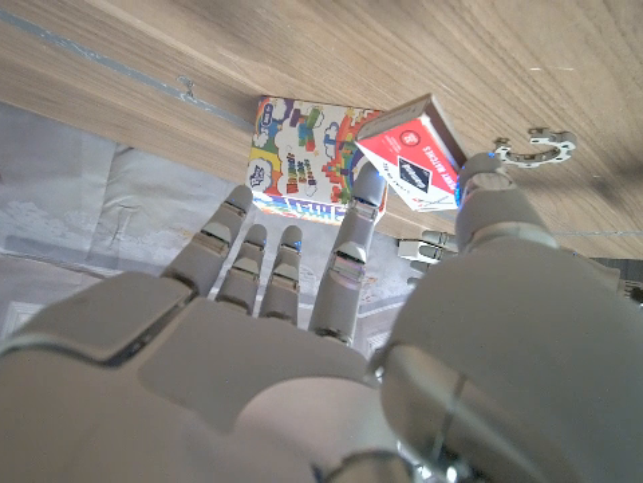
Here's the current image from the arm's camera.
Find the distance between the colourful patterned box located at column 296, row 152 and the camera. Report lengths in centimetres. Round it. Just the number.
27
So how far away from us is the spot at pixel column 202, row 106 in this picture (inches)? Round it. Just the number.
13
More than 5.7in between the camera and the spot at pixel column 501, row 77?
yep
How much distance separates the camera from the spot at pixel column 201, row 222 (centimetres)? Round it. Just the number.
56
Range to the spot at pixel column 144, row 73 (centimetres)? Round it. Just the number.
27
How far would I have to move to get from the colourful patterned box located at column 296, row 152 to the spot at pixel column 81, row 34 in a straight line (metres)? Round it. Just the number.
0.20
